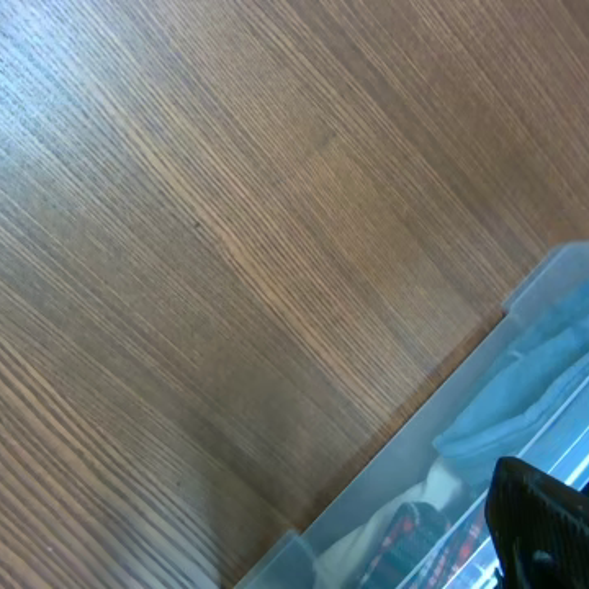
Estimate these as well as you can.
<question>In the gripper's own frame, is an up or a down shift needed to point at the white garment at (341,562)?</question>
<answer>down</answer>
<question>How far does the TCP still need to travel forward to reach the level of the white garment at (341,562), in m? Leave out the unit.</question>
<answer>0.140</answer>
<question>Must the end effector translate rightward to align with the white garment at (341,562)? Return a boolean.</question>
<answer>true</answer>
